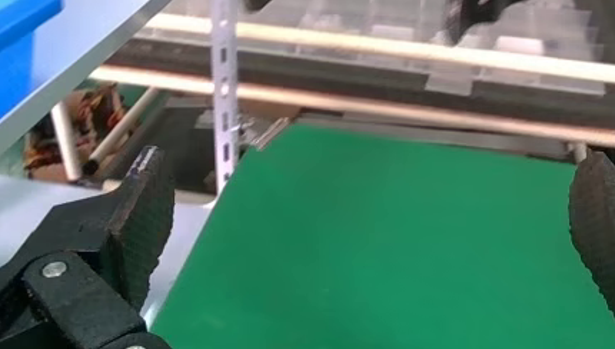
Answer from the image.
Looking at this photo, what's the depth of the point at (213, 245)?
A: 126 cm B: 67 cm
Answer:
B
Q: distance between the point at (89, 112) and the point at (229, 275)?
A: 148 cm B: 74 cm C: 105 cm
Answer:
A
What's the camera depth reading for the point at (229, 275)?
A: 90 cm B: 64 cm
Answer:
B
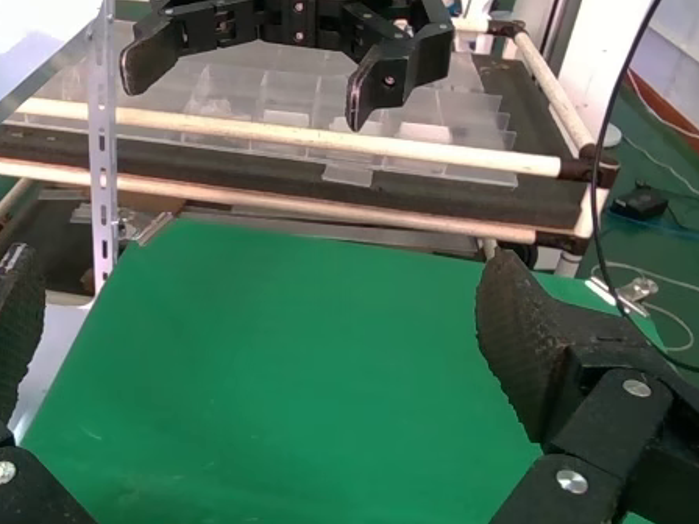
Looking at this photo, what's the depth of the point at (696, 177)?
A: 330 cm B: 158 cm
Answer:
A
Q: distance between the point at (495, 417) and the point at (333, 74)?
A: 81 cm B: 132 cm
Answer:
A
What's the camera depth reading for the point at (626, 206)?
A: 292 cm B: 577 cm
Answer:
A
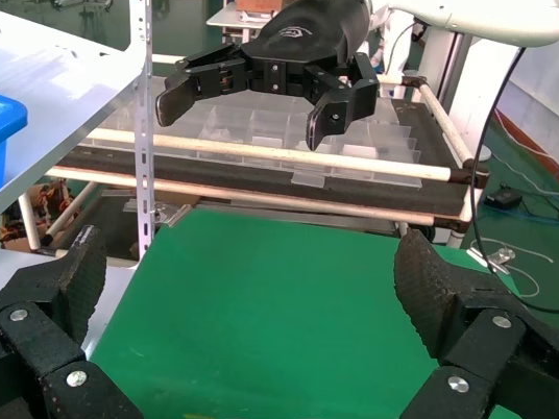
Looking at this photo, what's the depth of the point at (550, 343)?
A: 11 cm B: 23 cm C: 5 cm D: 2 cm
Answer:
A
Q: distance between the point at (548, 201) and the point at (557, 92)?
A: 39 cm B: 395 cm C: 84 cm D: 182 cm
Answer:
C
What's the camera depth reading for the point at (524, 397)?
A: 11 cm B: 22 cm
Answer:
A
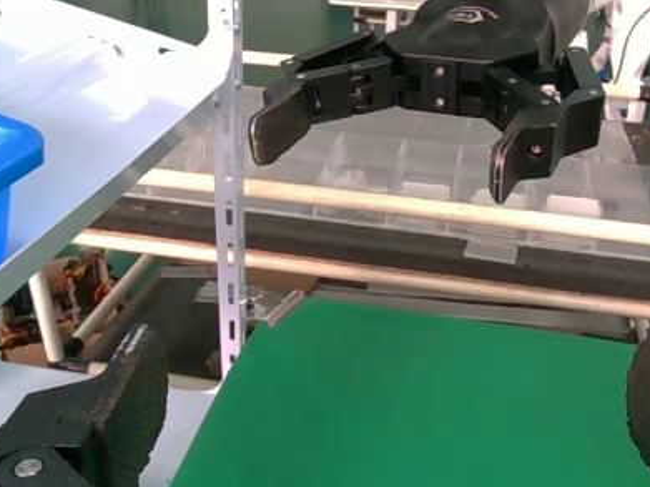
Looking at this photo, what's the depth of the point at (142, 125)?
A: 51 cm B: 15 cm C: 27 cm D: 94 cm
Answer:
A
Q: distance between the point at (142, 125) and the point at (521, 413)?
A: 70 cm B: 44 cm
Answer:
B
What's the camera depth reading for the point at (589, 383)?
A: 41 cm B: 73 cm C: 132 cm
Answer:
B
